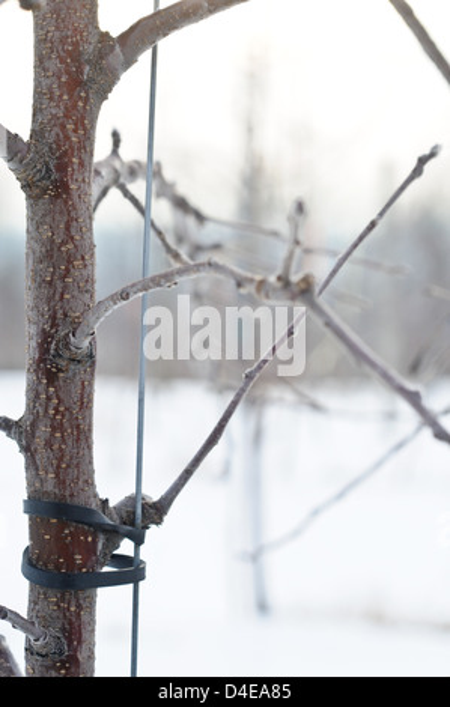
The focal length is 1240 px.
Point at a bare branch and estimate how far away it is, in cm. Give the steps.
Location: (220, 424)
Edges: (160, 513), (292, 325)
Apparent size = √((292 - 160)² + (513 - 325)²) = 230 px
Real size ≈ 20.6 cm
Depth = focal length · real size / apparent size = 1240 · 20.6 / 230 = 111.1 cm
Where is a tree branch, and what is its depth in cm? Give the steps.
Location: (172, 280)
Edges: (72, 334), (307, 277)
Apparent size = √((307 - 72)² + (334 - 277)²) = 242 px
Real size ≈ 18.2 cm
Depth = focal length · real size / apparent size = 1240 · 18.2 / 242 = 93.3 cm
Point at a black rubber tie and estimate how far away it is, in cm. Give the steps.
Location: (85, 578)
Edges: (24, 512), (145, 572)
Apparent size = √((145 - 24)² + (572 - 512)²) = 135 px
Real size ≈ 11.6 cm
Depth = focal length · real size / apparent size = 1240 · 11.6 / 135 = 106.5 cm
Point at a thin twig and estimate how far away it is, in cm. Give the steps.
Location: (380, 215)
Edges: (318, 294), (437, 146)
Apparent size = √((437 - 318)² + (294 - 146)²) = 190 px
Real size ≈ 15.4 cm
Depth = focal length · real size / apparent size = 1240 · 15.4 / 190 = 100.5 cm
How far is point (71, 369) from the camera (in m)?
1.091
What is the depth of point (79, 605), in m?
1.084
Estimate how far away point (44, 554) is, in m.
1.090
